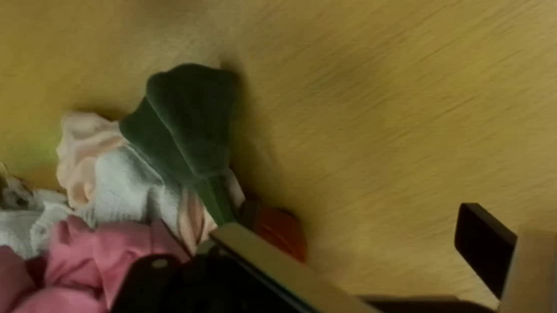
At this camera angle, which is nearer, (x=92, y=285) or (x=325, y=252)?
(x=92, y=285)

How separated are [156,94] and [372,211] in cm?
18.0

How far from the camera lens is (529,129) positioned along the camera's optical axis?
231 millimetres

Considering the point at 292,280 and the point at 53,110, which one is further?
the point at 53,110

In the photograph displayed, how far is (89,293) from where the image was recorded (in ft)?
0.855

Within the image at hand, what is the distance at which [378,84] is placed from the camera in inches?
9.94

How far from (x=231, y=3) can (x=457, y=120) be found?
17.7 centimetres

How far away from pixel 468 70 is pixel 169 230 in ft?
0.802

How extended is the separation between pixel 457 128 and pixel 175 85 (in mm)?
194

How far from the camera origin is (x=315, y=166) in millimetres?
289

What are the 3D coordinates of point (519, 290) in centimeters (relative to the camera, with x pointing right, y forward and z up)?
(5.9, 8.8, -3.3)

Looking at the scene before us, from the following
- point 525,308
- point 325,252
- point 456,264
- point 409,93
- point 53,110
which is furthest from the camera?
point 53,110

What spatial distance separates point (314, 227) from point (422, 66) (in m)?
0.151

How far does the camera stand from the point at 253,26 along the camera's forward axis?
0.880 feet

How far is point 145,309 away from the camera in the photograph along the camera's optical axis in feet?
0.277

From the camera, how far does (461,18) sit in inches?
8.79

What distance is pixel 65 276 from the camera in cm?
27.2

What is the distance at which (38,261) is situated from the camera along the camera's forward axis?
307 mm

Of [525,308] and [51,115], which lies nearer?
[525,308]

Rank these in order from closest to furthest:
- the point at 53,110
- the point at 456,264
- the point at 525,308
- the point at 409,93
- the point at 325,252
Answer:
the point at 525,308
the point at 409,93
the point at 456,264
the point at 325,252
the point at 53,110

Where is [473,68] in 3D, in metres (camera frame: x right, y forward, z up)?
(0.123, 0.230, 0.056)

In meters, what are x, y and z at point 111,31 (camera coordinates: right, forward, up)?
(-0.136, 0.309, 0.102)

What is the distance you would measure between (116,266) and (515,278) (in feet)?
0.833
